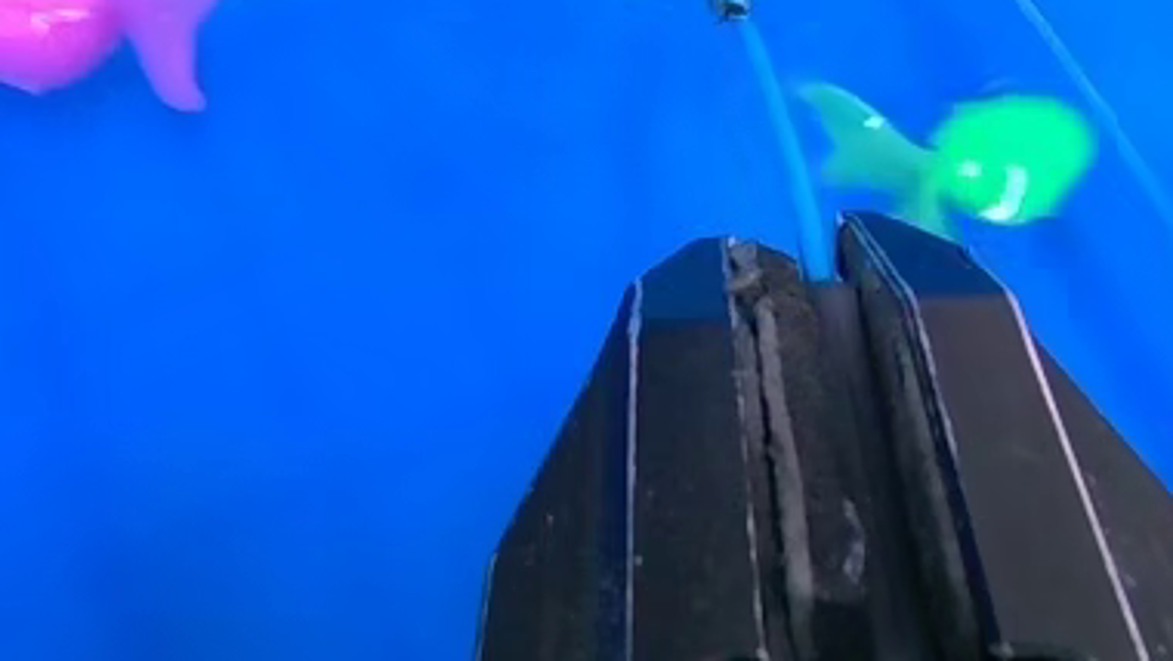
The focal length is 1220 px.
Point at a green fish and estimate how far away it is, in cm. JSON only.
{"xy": [1007, 162], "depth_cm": 16.0}
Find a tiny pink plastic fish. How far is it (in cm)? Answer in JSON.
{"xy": [32, 29], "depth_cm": 15.7}
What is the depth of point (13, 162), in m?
0.16
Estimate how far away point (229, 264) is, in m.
0.16
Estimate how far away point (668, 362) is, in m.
0.07
